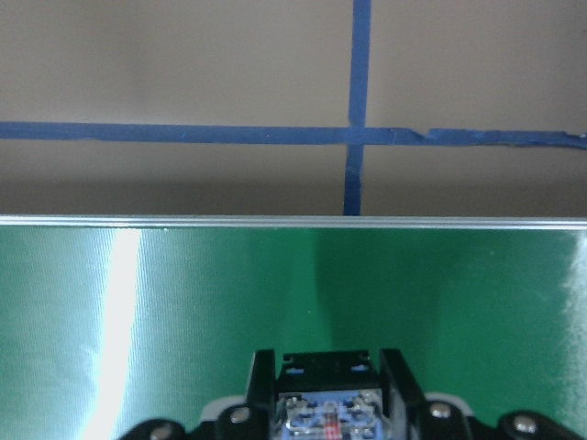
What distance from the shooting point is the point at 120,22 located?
0.24 m

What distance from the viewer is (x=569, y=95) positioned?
0.24 meters

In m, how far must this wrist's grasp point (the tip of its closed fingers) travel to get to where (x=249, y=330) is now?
0.05

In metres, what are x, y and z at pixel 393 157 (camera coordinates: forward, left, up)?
(0.251, -0.057, 0.037)

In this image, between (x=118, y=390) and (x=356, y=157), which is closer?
(x=118, y=390)

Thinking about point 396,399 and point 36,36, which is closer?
point 396,399

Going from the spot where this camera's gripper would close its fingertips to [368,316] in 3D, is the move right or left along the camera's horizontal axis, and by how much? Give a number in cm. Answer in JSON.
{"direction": "right", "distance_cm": 2.2}

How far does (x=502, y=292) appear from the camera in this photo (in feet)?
0.63

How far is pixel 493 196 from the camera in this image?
0.25m

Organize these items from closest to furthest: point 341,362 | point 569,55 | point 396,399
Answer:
point 396,399, point 341,362, point 569,55

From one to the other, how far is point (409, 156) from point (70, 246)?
0.18 meters

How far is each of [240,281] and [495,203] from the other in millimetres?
161

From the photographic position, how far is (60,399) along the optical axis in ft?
0.67

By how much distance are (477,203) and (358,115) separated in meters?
0.09

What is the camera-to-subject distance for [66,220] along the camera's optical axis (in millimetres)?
190

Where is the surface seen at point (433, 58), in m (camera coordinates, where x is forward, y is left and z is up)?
(0.241, -0.078, 0.092)

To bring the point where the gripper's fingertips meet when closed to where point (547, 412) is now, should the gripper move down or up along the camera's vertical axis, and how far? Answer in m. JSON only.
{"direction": "down", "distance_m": 0.033}

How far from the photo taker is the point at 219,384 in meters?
0.20

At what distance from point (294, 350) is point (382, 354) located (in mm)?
65

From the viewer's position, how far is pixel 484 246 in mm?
188

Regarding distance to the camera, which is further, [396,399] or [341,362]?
[341,362]

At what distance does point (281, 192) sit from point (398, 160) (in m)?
0.07

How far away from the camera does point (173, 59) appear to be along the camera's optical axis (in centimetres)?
24.4

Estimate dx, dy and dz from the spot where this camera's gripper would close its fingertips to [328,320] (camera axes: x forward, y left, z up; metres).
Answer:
(0.036, -0.004, 0.011)

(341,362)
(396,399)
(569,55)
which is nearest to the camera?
(396,399)

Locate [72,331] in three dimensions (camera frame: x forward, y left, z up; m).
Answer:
(0.199, 0.104, -0.052)
